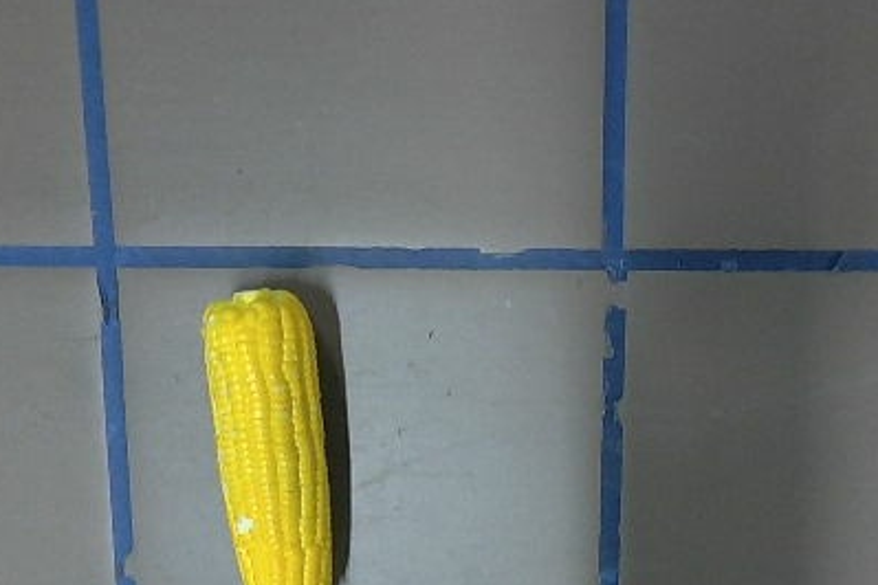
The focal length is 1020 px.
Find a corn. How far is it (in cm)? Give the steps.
Location: (260, 350)
Edges: (223, 489), (326, 477)
Apparent size = sqrt((326 - 223)^2 + (489 - 477)^2) = 104 px
True size: about 4.6 cm
Depth = focal length * true size / apparent size = 1020 * 4.6 / 104 = 45.1 cm
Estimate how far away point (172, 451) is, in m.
0.50
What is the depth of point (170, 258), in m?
0.48
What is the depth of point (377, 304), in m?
0.48
